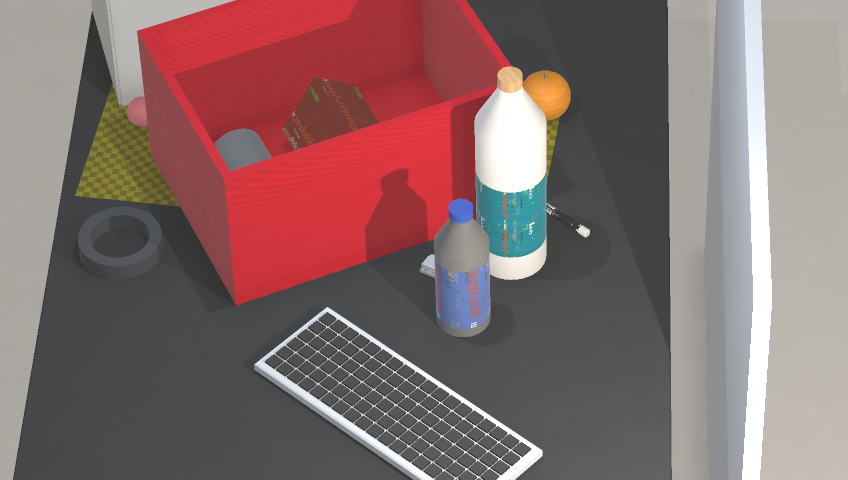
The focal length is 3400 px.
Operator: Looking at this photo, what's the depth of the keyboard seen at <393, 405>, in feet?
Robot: 13.5
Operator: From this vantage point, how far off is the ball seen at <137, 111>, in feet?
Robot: 14.7
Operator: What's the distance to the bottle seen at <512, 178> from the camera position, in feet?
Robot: 13.7
